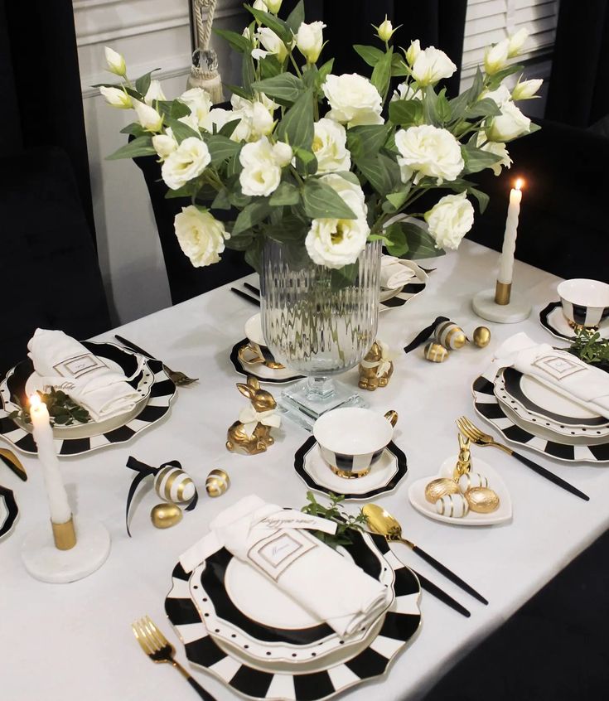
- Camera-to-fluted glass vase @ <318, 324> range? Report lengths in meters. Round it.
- 1.7 m or so.
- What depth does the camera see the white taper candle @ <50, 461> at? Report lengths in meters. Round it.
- The depth is 1.5 m.
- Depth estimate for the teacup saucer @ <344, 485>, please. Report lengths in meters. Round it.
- Roughly 1.7 m.
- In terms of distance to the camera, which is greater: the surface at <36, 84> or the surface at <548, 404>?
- The surface at <36, 84> is farther.
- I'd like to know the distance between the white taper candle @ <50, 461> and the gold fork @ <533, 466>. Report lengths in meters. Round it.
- I get 0.6 m.
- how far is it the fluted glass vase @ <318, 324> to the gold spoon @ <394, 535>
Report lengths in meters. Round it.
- Somewhere around 0.3 m.
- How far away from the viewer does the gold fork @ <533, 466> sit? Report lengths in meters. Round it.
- Looks like 1.7 m.
